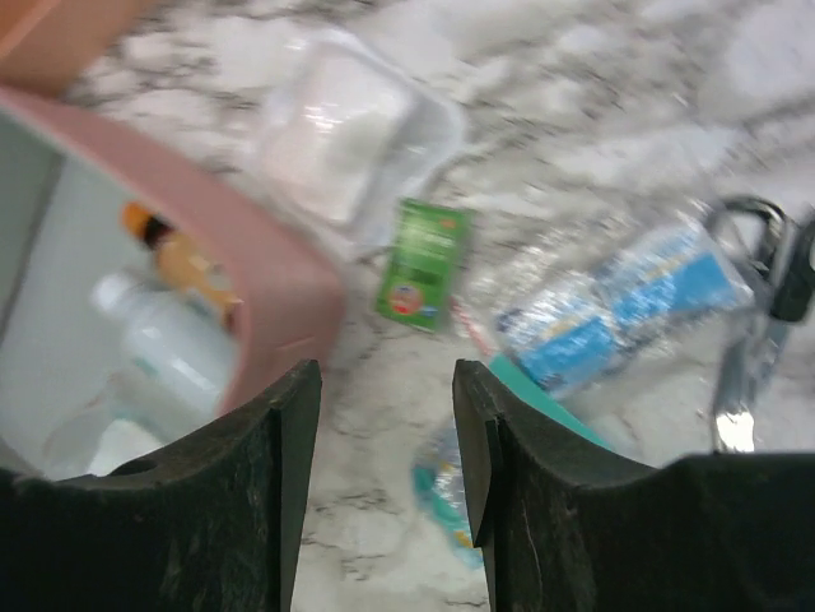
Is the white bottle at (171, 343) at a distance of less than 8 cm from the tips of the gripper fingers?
No.
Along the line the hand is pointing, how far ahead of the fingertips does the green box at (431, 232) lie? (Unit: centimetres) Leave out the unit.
9.3
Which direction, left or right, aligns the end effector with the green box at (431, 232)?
right
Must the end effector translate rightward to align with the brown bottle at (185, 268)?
No.
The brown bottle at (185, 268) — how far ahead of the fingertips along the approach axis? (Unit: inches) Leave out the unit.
3.4
